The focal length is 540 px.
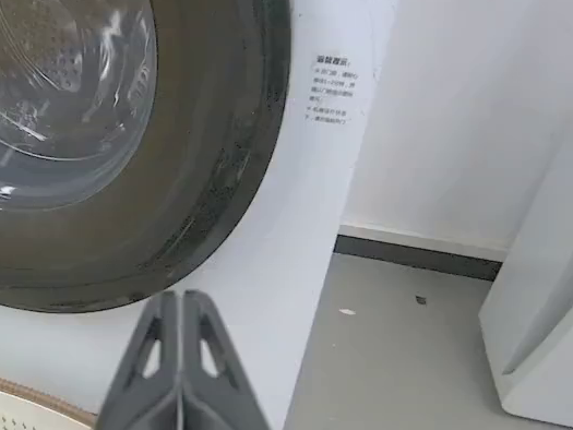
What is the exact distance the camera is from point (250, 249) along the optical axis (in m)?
0.475

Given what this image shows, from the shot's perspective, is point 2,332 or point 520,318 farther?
point 520,318

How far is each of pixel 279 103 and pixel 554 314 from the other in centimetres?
52.8

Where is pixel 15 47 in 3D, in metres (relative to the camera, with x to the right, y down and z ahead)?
(-0.233, -0.148, 0.447)

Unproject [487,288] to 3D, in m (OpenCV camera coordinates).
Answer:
(0.353, 0.136, 1.048)

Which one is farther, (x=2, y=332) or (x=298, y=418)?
(x=298, y=418)

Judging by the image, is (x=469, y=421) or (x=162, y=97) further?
(x=469, y=421)

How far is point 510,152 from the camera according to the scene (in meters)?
0.943

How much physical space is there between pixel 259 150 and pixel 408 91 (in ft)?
1.917

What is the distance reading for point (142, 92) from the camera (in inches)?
17.41

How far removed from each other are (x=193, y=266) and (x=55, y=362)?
27.4cm

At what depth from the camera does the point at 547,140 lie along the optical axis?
0.929 m

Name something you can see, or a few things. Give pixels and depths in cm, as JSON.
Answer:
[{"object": "door", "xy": [228, 160], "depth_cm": 38.7}]

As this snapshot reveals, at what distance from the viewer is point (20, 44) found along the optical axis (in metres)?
0.446

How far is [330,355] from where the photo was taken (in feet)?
2.758

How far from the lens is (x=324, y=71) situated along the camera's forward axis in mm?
394

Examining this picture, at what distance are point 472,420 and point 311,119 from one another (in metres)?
0.558

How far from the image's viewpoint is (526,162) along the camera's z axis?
94.7 cm
